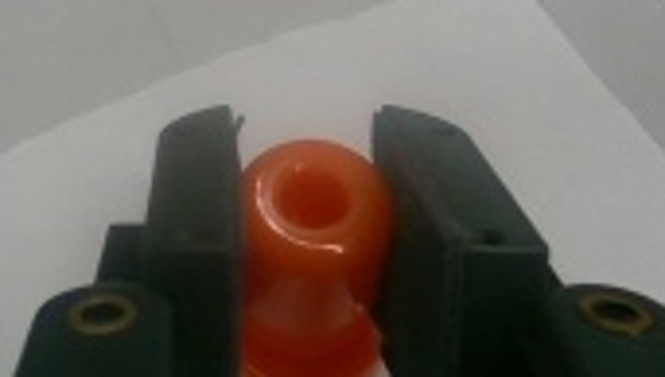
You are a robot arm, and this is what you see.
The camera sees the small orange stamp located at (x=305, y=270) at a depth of 87 mm.
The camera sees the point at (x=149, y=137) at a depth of 136 mm.
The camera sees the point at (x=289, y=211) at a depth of 90 mm.
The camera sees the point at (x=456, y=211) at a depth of 78 mm.
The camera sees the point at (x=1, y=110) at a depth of 137 mm.
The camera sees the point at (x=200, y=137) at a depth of 90 mm.
